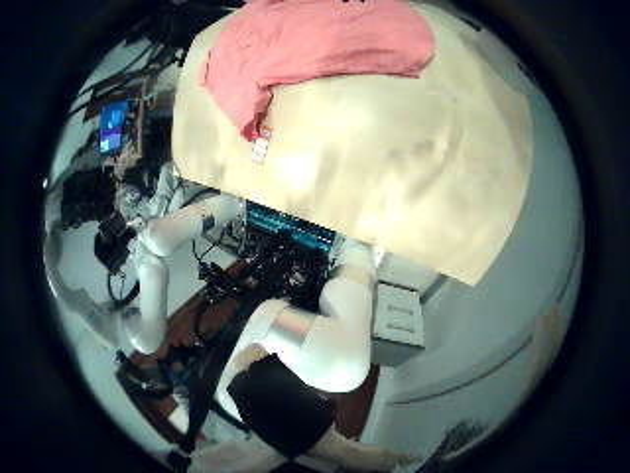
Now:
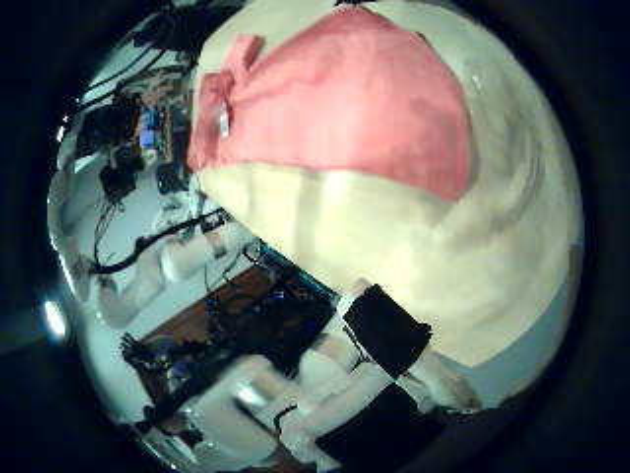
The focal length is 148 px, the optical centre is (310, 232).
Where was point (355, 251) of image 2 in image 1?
[352, 180]
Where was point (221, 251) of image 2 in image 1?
[209, 222]
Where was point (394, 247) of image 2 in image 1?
[382, 167]
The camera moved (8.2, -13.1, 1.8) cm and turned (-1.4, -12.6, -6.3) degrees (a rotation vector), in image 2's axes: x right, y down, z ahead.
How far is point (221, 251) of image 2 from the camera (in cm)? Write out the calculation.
Same point in image 1: (209, 222)
Lens distortion: too large to triangulate
Depth by eye ≈ 43.1 cm
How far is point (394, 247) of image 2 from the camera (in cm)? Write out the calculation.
Same point in image 1: (382, 167)
Lens distortion: too large to triangulate
Depth by eye ≈ 19.4 cm
